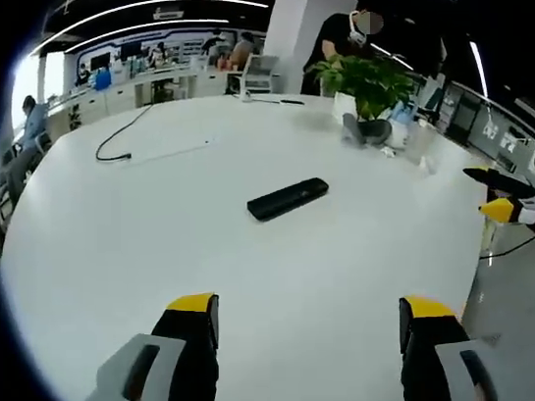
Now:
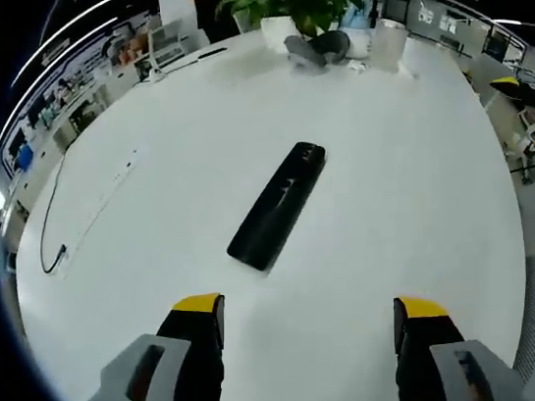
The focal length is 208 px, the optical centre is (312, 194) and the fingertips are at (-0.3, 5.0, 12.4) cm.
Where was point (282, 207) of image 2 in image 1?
[293, 200]
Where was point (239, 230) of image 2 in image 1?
[261, 197]
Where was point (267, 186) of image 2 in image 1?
[291, 186]
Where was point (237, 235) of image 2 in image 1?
[258, 199]
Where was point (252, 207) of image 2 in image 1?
[277, 190]
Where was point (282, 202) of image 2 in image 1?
[295, 199]
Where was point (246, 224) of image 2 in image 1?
[268, 196]
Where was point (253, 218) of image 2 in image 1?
[274, 196]
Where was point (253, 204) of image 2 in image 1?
[279, 189]
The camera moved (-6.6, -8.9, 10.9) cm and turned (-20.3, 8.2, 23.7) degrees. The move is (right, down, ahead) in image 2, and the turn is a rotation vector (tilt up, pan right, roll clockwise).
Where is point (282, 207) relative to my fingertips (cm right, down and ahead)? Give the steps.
In image 1: (293, 200)
Lens distortion: small
Corrected for the turn = (293, 200) rotated by (20.3, -8.2, -23.7) degrees = (250, 140)
Shift in y = 140 − 207 = -67 px
Pixels from centre = 140 − 194 = -54 px
Depth = (focal length × move down − pixels from centre × move ahead) ÷ shift = (208 × (-8.9) − (-54) × 10.9) ÷ (-67) = (-1851.2 − (-588.6)) ÷ (-67) = -1262.6 ÷ (-67) = 18.8 cm
Right of the camera = (x − centre x) × depth ÷ focal length = (282 − 312) × 18.8 ÷ 208 = -2.7 cm
Down from the camera = (y − centre y) × depth ÷ focal length = (207 − 194) × 18.8 ÷ 208 = 1.2 cm
From the fingertips = (right, down, depth) − fingertips = (-2.7, 1.2, 18.8) − (-0.3, 5.0, 12.4) = (-2.4, -3.8, 6.4) cm
Is that point where the fingertips would close? no
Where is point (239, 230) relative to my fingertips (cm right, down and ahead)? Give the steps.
In image 1: (261, 197)
Lens distortion: small
Corrected for the turn = (261, 197) rotated by (20.3, -8.2, -23.7) degrees = (216, 150)
Shift in y = 150 − 230 = -80 px
Pixels from centre = 150 − 194 = -44 px
Depth = (focal length × move down − pixels from centre × move ahead) ÷ shift = (208 × (-8.9) − (-44) × 10.9) ÷ (-80) = (-1851.2 − (-479.6)) ÷ (-80) = -1371.6 ÷ (-80) = 17.1 cm
Right of the camera ≈ -6.4 cm
Down from the camera ≈ 3.1 cm
From the fingertips = (right, down, depth) − fingertips = (-6.4, 3.1, 17.1) − (-0.3, 5.0, 12.4) = (-6.1, -1.9, 4.7) cm
Is that point where the fingertips would close? no
